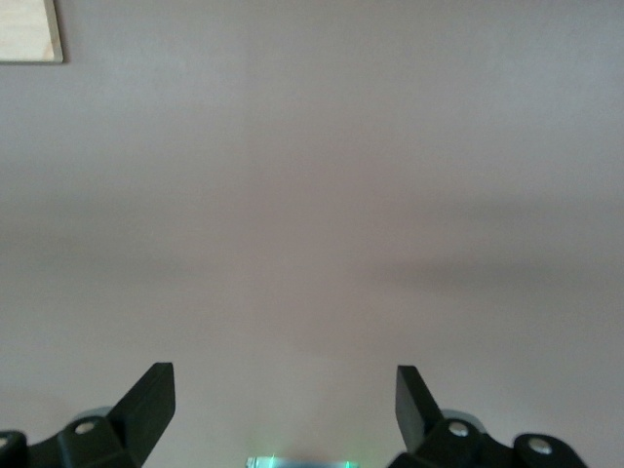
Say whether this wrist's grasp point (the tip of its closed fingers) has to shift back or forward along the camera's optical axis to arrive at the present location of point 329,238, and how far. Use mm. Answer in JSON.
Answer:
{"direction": "forward", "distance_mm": 362}

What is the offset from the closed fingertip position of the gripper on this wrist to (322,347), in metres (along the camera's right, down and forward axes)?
(0.023, 0.112, 0.414)

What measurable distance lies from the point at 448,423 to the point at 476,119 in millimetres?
449

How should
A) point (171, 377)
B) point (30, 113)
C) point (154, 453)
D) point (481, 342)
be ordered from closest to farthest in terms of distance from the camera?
point (171, 377), point (30, 113), point (481, 342), point (154, 453)

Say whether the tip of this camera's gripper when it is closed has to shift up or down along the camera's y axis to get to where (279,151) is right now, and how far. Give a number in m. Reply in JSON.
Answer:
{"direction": "up", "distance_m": 0.169}

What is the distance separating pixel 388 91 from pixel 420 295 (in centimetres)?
28.5

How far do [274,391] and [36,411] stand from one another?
41.3 cm

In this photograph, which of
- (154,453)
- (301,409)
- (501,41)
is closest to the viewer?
(501,41)

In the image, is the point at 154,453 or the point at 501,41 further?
the point at 154,453

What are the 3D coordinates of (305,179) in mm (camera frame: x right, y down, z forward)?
(-12, -74, 502)

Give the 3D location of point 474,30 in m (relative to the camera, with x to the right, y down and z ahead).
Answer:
(0.189, -0.242, 0.442)

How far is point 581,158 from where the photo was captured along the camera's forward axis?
18.90 inches

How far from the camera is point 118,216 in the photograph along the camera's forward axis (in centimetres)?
52.8

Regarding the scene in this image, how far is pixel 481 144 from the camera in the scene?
480mm

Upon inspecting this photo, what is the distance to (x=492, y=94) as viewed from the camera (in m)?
0.462

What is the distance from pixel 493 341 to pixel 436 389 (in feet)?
0.385

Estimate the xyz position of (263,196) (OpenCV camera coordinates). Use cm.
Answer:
(-6.9, -5.3, 51.1)

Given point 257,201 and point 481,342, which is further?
point 481,342

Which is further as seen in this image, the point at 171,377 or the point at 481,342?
the point at 481,342

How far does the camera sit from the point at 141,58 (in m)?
0.465

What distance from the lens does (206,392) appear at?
24.09 inches

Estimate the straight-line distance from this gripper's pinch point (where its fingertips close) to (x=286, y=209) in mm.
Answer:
365

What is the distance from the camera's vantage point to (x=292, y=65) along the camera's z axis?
1.512 ft

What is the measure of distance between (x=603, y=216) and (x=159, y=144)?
59.9 cm

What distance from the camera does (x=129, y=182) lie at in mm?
513

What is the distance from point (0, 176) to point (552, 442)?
664 millimetres

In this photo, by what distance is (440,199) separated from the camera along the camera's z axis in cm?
50.3
